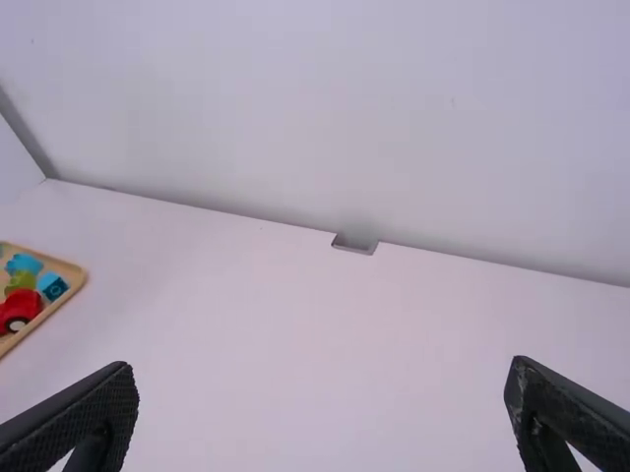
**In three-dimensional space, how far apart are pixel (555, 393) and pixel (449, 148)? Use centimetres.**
About 41.5 cm.

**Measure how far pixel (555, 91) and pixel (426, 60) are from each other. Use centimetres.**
About 12.8 cm.

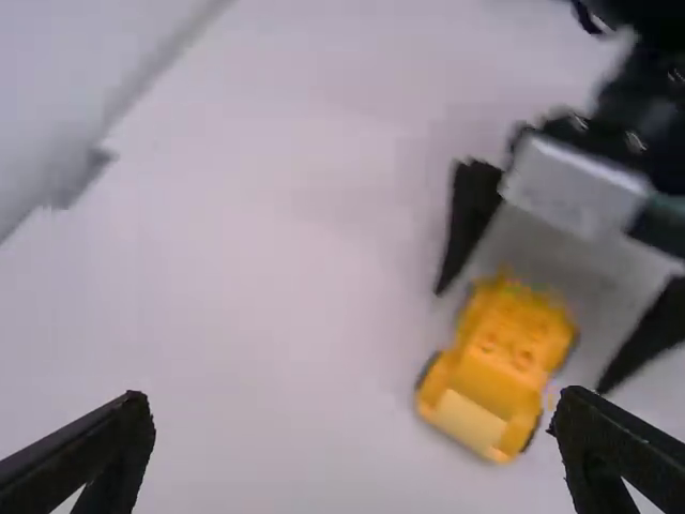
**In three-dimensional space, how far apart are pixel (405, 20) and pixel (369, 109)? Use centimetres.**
About 12.3 cm.

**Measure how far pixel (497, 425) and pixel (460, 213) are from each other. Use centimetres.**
About 10.7 cm.

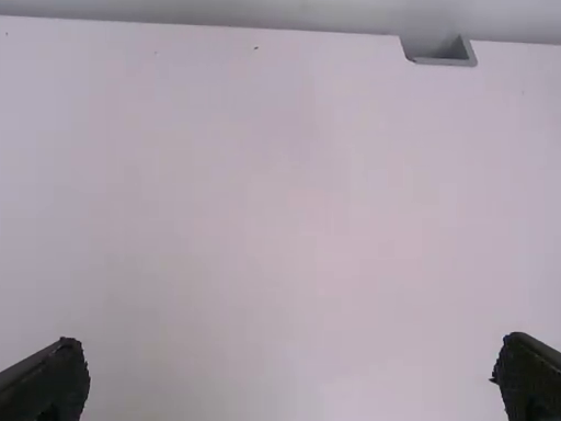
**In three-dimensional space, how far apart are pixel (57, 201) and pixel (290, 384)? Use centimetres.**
About 16.6 cm.

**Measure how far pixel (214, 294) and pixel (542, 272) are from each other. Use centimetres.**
About 21.7 cm.

